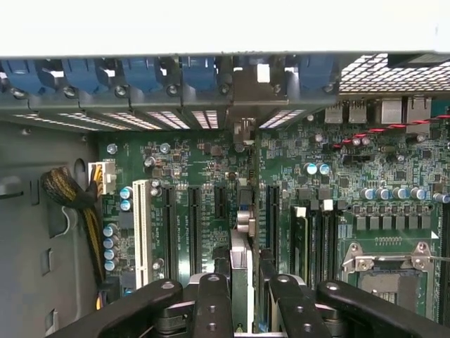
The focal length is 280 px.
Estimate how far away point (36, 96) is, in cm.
10.4
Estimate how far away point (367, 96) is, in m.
0.18
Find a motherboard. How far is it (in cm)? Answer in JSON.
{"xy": [350, 197], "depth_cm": 22.0}
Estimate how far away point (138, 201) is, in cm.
20.7
